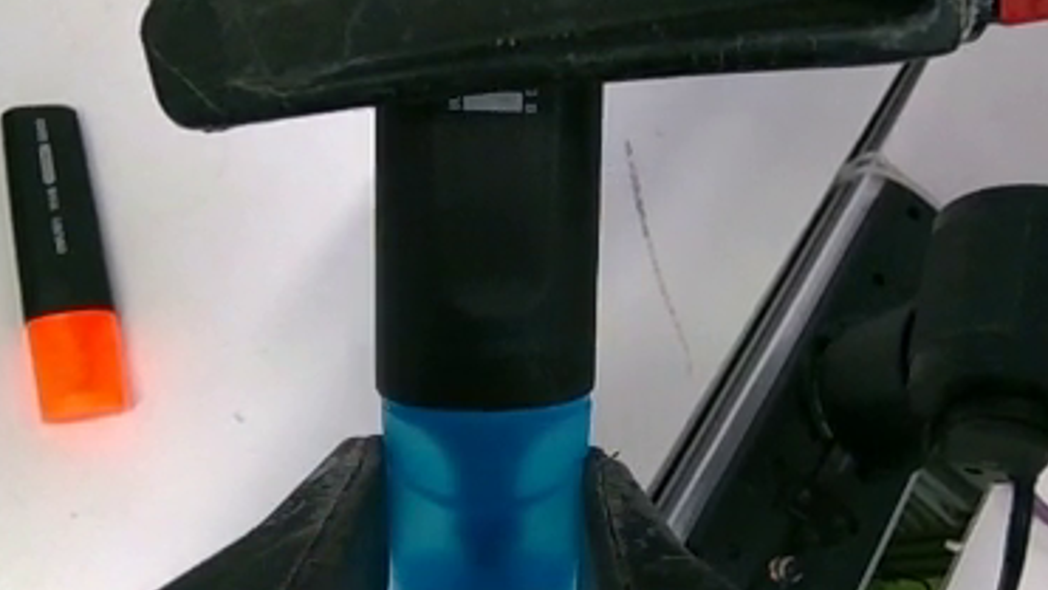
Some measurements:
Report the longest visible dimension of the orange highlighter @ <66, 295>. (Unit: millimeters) 103
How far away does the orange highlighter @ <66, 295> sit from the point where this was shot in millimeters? 346
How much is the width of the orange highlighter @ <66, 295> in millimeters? 25
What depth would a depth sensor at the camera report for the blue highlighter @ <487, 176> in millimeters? 128
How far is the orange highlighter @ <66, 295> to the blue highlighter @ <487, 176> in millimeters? 259
